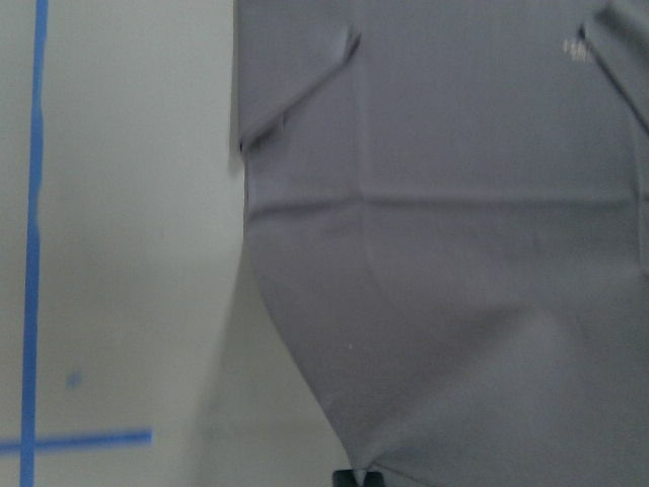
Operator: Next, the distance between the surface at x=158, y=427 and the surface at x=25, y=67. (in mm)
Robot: Straight line: 309 millimeters.
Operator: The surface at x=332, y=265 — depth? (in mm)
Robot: Approximately 386 millimeters.
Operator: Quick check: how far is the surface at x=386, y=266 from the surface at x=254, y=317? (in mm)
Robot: Approximately 117 millimeters.
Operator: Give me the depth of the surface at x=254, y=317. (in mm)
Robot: Roughly 391 millimeters.
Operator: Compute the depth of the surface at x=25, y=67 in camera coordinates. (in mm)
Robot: Depth: 381 millimeters.
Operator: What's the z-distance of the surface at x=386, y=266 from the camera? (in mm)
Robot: 386 millimeters or so.
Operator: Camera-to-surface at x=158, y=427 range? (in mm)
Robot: Estimated at 369 millimeters.
